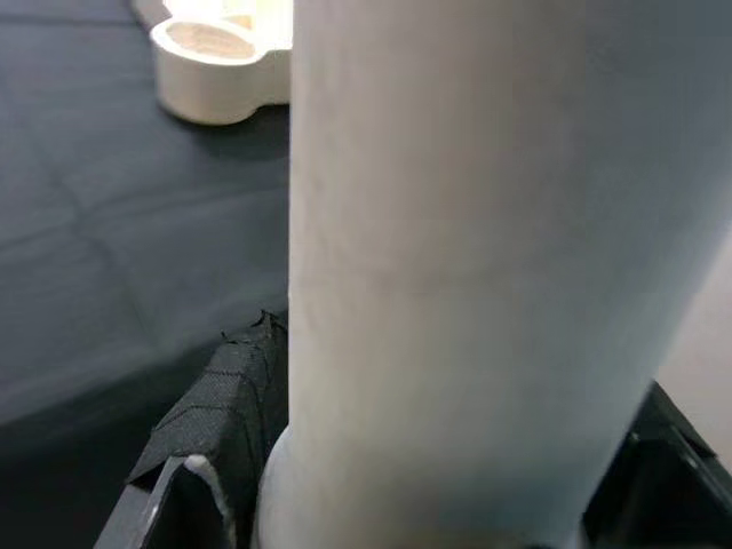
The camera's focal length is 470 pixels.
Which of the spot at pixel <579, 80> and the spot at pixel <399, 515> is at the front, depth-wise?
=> The spot at pixel <579, 80>
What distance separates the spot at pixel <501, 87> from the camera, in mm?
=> ~36 mm
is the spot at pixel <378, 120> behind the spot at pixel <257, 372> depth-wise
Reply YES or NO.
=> NO
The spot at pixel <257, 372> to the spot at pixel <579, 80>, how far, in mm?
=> ~62 mm
